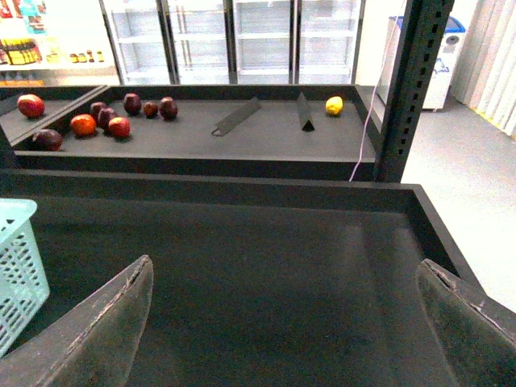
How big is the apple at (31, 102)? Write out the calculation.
True size ≈ 10.0 cm
Edges: (31, 94), (31, 117)
Apparent size = 117 - 94 = 23 px
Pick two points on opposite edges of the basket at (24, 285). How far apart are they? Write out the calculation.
True size ≈ 20.8 cm
Edges: (24, 200), (24, 326)
Apparent size = 326 - 200 = 126 px
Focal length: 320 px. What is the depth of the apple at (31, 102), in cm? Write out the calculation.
Distance = focal length · true size / apparent size = 320 · 10.0 / 23 = 139.1 cm
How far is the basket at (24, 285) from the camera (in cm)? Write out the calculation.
Distance = focal length · true size / apparent size = 320 · 20.8 / 126 = 52.8 cm
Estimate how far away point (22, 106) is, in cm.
139.5
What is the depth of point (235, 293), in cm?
59.4
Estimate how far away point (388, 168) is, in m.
0.773
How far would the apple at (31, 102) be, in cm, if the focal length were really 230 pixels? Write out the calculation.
Distance = focal length · true size / apparent size = 230 · 10.0 / 23 = 100.0 cm
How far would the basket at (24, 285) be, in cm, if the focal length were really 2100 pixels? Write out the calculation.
Distance = focal length · true size / apparent size = 2100 · 20.8 / 126 = 346.7 cm
